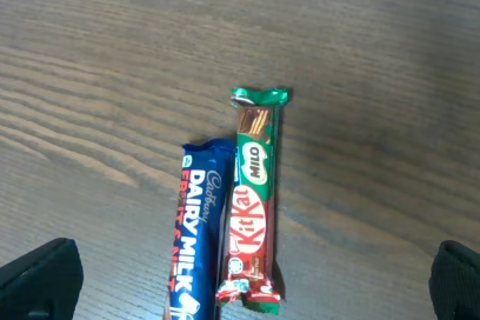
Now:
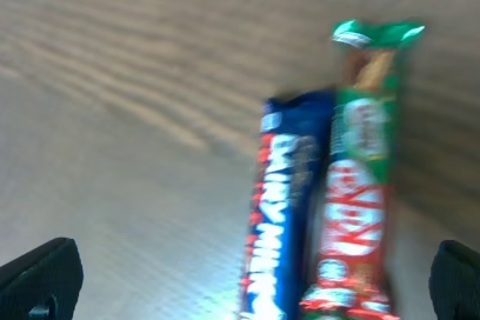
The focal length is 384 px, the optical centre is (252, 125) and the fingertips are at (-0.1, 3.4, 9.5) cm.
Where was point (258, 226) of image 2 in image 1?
[182, 238]
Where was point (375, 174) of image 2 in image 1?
[263, 194]
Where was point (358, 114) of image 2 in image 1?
[249, 153]
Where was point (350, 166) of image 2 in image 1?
[245, 189]
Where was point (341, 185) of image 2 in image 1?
[240, 203]
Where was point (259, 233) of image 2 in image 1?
[183, 244]
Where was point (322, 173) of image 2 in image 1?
[229, 195]
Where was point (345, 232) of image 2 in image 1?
[243, 237]
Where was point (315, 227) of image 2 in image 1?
[225, 236]
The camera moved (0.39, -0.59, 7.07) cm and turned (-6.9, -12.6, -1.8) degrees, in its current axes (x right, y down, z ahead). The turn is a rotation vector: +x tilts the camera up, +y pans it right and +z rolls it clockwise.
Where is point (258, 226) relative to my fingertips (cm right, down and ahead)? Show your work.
In image 1: (182, 238)
Lens distortion: small
With the camera's turn undone = (182, 238) rotated by (6.9, 12.6, 1.8) degrees = (265, 187)
Disparity in y = 187 - 226 = -39 px
Pixels from centre = 187 - 125 = 62 px
Depth = (focal length * move down - pixels from centre * move ahead) / disparity = (384 * (-0.59) - 62 * 7.07) / (-39) = (-226.56 - 438.34) / (-39) = -664.9 / (-39) = 17.0 cm
Right of the camera = (x - centre x) * depth / focal length = (258 - 252) * 17.0 / 384 = 0.3 cm
Down from the camera = (y - centre y) * depth / focal length = (226 - 125) * 17.0 / 384 = 4.5 cm
Offset = (right, down, depth) - fingertips = (0.3, 4.5, 17.0) - (-0.1, 3.4, 9.5) = (0.4, 1.1, 7.5) cm
Is that point where the fingertips would close? no
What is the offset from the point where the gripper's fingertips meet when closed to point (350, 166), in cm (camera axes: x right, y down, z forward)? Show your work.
In image 1: (245, 189)
Lens distortion: small
With the camera's turn undone = (245, 189) rotated by (6.9, 12.6, 1.8) degrees = (329, 144)
Disparity in y = 144 - 166 = -22 px
Pixels from centre = 144 - 125 = 19 px
Depth = (focal length * move down - pixels from centre * move ahead) / disparity = (384 * (-0.59) - 19 * 7.07) / (-22) = (-226.56 - 134.33) / (-22) = -360.89 / (-22) = 16.4 cm
Right of the camera = (x - centre x) * depth / focal length = (350 - 252) * 16.4 / 384 = 4.2 cm
Down from the camera = (y - centre y) * depth / focal length = (166 - 125) * 16.4 / 384 = 1.8 cm
Offset = (right, down, depth) - fingertips = (4.2, 1.8, 16.4) - (-0.1, 3.4, 9.5) = (4.3, -1.6, 6.9) cm
Is that point where the fingertips would close? no
